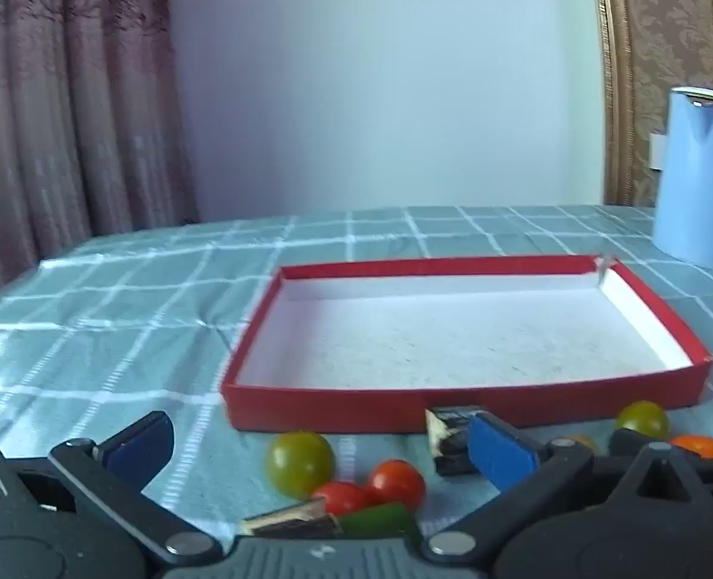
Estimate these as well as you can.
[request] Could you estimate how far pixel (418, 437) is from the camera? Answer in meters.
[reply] roughly 0.240 meters
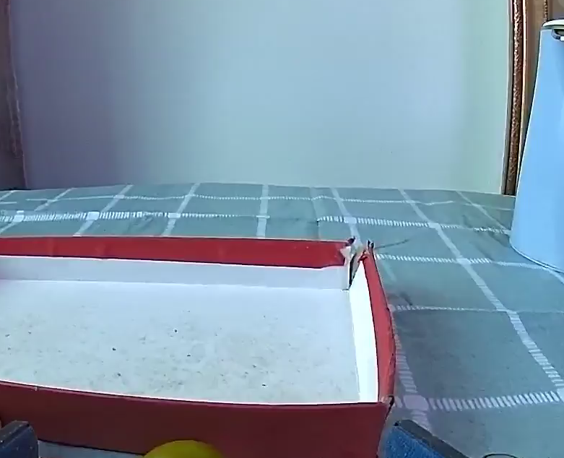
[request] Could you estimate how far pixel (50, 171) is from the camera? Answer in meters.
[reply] roughly 1.365 meters
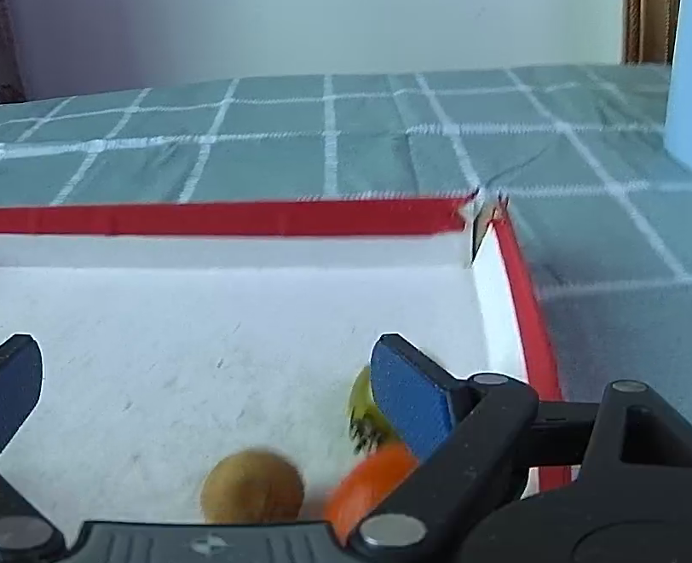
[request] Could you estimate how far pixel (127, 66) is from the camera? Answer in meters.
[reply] roughly 1.163 meters
